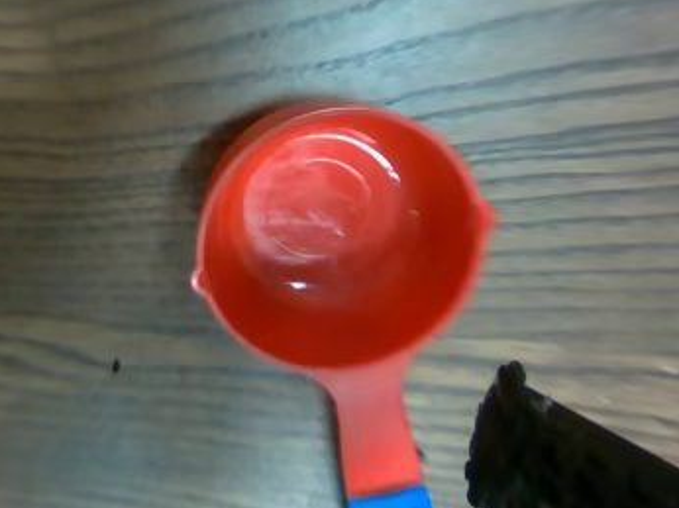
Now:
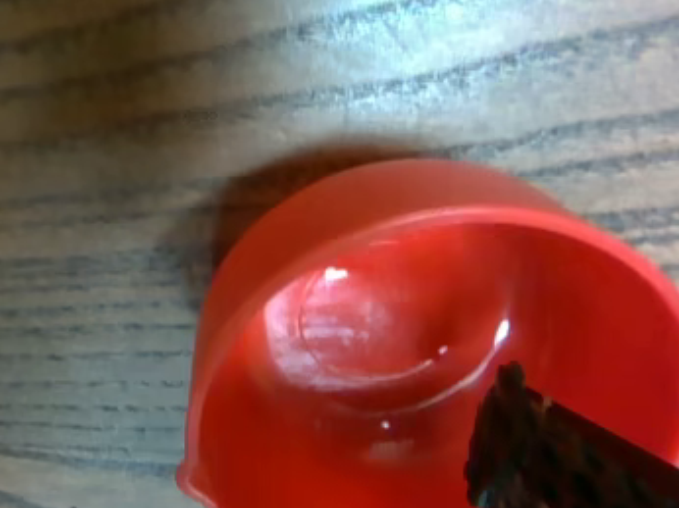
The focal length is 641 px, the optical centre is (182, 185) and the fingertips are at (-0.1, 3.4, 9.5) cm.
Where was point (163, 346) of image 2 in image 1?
[179, 237]
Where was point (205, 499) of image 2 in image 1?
[206, 295]
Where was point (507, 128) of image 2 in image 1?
[389, 91]
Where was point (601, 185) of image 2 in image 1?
[450, 126]
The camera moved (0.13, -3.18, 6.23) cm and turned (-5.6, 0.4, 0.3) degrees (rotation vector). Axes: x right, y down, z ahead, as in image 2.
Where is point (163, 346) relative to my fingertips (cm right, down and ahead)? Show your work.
Match in image 1: (179, 237)
Lens distortion: small
Without the rotation = (179, 237) rotated by (5.6, -0.4, -0.3) degrees = (175, 174)
Shift in y = 174 - 346 = -172 px
Pixels from centre = 174 - 185 = -11 px
Depth = (focal length * move down - pixels from centre * move ahead) / shift = (641 * (-3.18) - (-11) * 6.23) / (-172) = (-2038.38 - (-68.53)) / (-172) = -1969.85 / (-172) = 11.5 cm
Right of the camera = (x - centre x) * depth / focal length = (163 - 182) * 11.5 / 641 = -0.3 cm
Down from the camera = (y - centre y) * depth / focal length = (346 - 185) * 11.5 / 641 = 2.9 cm
Offset = (right, down, depth) - fingertips = (-0.3, 2.9, 11.5) - (-0.1, 3.4, 9.5) = (-0.2, -0.5, 2.0) cm
Would the fingertips close on that exact spot? no
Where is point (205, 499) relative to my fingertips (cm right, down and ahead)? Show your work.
Match in image 1: (206, 295)
Lens distortion: small
Without the rotation = (206, 295) rotated by (5.6, -0.4, -0.3) degrees = (202, 231)
Shift in y = 231 - 499 = -268 px
Pixels from centre = 231 - 185 = 46 px
Depth = (focal length * move down - pixels from centre * move ahead) / shift = (641 * (-3.18) - 46 * 6.23) / (-268) = (-2038.38 - 286.58) / (-268) = -2324.96 / (-268) = 8.7 cm
Right of the camera = (x - centre x) * depth / focal length = (205 - 182) * 8.7 / 641 = 0.3 cm
Down from the camera = (y - centre y) * depth / focal length = (499 - 185) * 8.7 / 641 = 4.3 cm
Offset = (right, down, depth) - fingertips = (0.3, 4.3, 8.7) - (-0.1, 3.4, 9.5) = (0.4, 0.9, -0.8) cm
Would the fingertips close on that exact spot? yes
